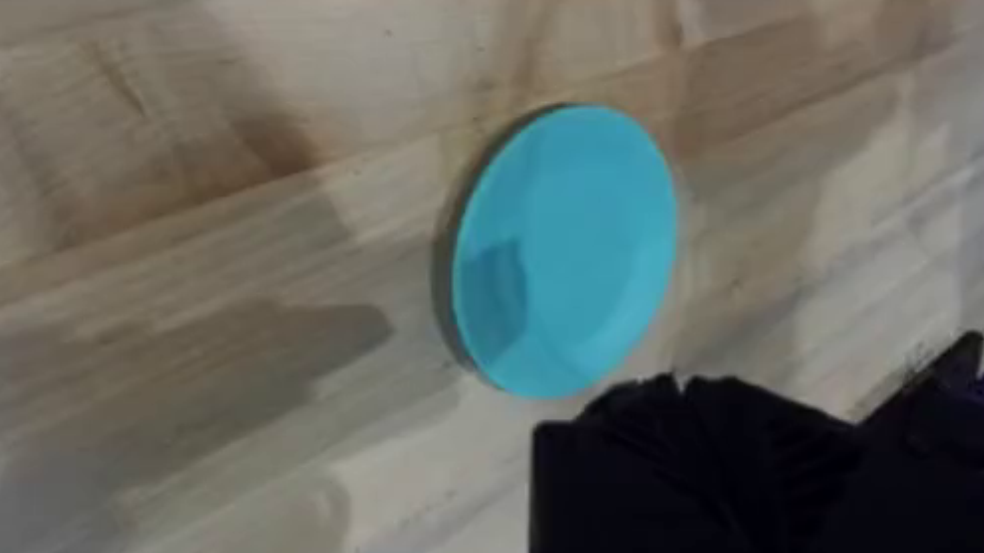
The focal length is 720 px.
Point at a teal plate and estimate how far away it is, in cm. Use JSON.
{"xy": [563, 251], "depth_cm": 28.5}
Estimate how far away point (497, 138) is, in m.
0.254
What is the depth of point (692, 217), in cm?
33.3
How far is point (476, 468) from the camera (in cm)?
29.5
